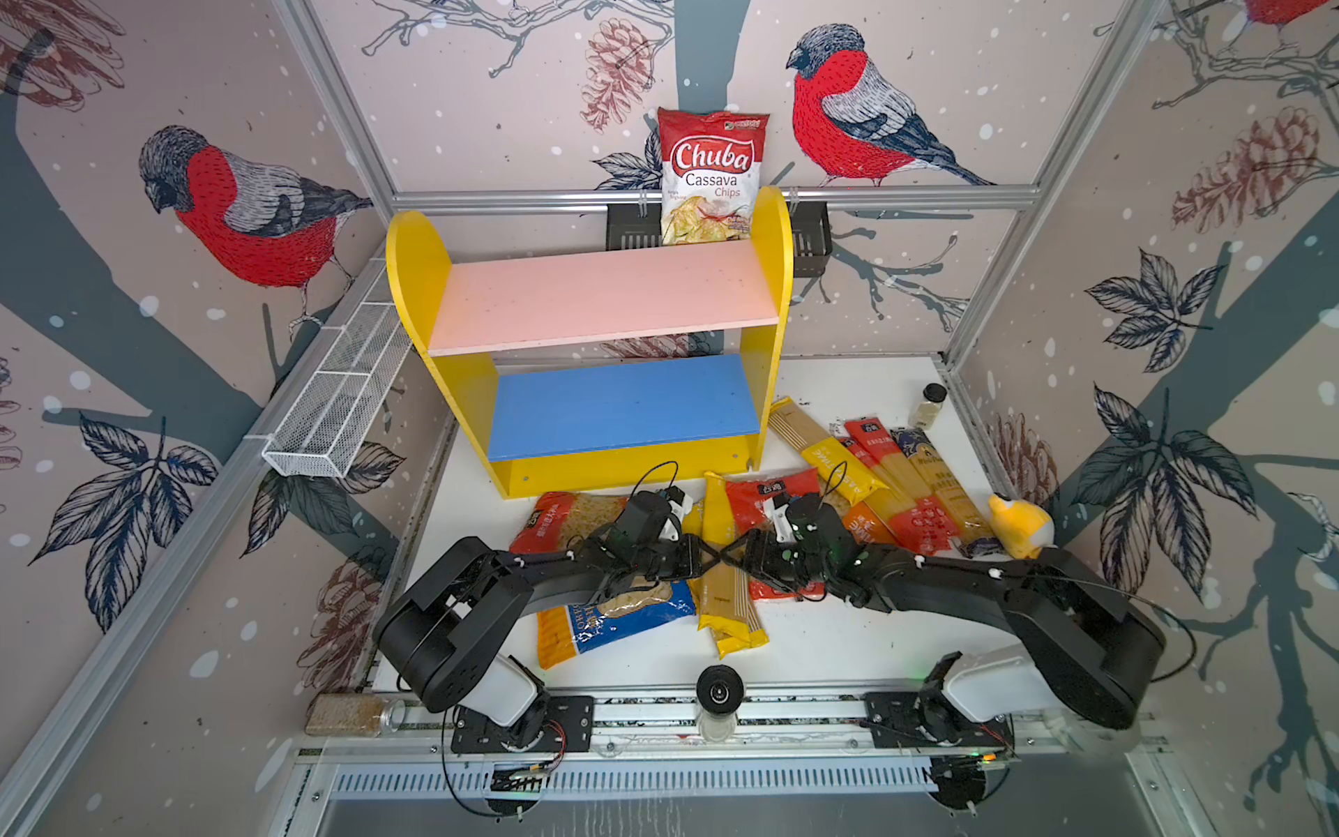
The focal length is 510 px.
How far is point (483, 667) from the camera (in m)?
0.466
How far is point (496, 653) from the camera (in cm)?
47.5
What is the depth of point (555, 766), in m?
0.709
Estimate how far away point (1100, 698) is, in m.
0.427
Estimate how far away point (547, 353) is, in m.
1.274
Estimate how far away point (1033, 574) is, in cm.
49.0
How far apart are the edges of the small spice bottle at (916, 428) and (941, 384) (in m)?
0.105
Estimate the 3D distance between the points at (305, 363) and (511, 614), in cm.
54.0
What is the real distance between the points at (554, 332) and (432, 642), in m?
0.411
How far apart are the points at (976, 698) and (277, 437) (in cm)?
92.3
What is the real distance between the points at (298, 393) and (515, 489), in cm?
40.7
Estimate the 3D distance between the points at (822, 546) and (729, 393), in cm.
37.2
